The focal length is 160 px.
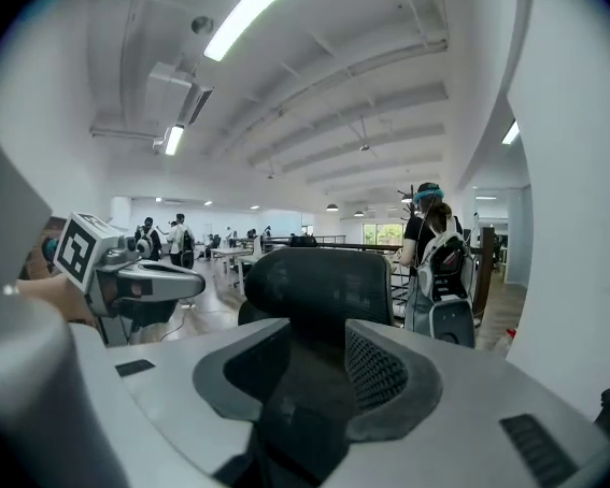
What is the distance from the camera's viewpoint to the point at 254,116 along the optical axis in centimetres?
277.3

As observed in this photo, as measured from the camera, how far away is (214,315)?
2.247 m

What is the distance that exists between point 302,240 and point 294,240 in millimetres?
122

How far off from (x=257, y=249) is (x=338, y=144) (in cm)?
384.7

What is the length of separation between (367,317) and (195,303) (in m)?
3.246

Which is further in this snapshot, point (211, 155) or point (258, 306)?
point (211, 155)

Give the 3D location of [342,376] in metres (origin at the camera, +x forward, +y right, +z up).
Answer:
(0.259, 0.068, -0.255)

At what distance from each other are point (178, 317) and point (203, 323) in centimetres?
47.7

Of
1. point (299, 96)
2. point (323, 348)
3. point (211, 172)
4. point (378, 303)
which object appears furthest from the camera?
point (211, 172)

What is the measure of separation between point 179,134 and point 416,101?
4348 mm

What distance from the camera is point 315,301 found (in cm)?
27.8

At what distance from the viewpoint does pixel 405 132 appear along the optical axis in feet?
10.741

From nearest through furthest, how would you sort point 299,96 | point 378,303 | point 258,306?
point 378,303, point 258,306, point 299,96

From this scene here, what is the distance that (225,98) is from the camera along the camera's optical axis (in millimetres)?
2300

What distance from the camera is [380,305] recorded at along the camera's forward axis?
20.5cm

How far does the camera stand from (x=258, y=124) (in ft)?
9.983

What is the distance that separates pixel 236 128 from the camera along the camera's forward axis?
3.237 metres

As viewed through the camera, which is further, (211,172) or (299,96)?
(211,172)

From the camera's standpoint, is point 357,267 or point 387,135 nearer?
point 357,267

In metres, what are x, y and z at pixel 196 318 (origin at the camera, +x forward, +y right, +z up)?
(2.089, -1.614, -1.105)

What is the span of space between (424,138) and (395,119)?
107.4 centimetres

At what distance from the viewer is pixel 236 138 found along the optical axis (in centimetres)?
350.3

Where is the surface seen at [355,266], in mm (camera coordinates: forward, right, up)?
(259, 82, -36)
